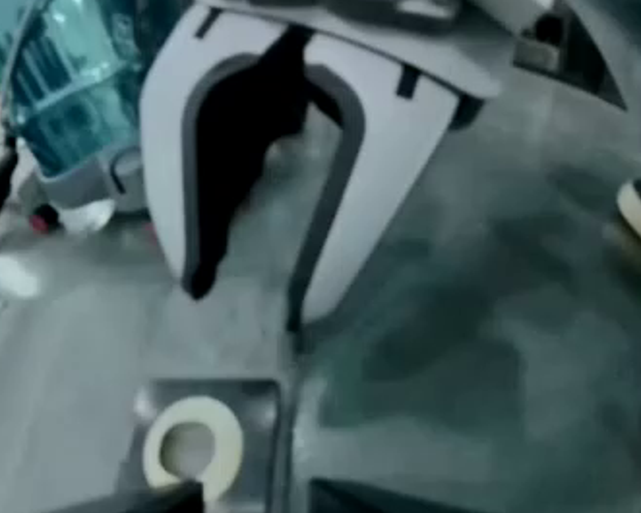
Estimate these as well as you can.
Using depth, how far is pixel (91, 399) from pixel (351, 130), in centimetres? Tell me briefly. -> The straight-line distance between pixel (91, 399) and pixel (351, 130) is 22.7 cm.
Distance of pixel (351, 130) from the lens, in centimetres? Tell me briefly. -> Along the camera's viewing axis, pixel (351, 130) is 10.5 cm out.
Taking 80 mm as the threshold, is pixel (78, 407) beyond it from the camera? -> yes
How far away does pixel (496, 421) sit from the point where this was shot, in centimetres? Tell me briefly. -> Pixel (496, 421) sits 14.6 cm from the camera.
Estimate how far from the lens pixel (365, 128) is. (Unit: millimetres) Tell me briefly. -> Pixel (365, 128) appears at a camera distance of 102 mm.
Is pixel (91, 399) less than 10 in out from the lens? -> yes
